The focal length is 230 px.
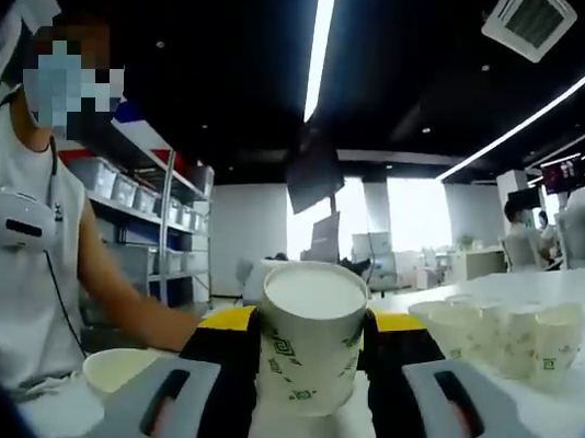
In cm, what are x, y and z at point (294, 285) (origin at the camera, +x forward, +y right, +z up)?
(11.0, 0.1, -3.2)

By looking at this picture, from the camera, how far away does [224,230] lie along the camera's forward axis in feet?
16.33

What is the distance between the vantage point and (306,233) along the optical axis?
16.151 feet

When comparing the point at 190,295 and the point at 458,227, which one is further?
the point at 458,227

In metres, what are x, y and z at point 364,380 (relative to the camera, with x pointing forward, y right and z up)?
(0.246, 0.091, -0.220)

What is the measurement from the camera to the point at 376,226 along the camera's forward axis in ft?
16.02

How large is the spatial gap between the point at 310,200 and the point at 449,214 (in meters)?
5.28

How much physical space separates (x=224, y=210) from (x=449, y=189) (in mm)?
5586

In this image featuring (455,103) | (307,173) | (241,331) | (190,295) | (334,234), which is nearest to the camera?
(241,331)

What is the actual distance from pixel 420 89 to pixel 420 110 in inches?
20.15

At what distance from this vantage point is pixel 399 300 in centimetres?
72.6

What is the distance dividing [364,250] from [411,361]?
4676 mm

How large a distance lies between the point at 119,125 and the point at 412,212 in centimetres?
550.5

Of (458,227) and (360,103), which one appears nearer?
(360,103)

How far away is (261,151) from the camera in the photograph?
4159mm

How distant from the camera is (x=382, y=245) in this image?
451.7cm

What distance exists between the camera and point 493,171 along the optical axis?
4.33 meters

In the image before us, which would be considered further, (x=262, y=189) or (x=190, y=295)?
(x=262, y=189)

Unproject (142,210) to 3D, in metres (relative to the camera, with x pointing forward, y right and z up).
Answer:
(1.841, -1.395, 0.052)

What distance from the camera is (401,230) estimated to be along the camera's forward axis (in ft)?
15.84

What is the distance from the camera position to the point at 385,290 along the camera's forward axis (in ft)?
10.13

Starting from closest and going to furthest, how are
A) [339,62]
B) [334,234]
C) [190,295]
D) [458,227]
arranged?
1. [334,234]
2. [339,62]
3. [190,295]
4. [458,227]

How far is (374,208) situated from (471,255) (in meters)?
2.50
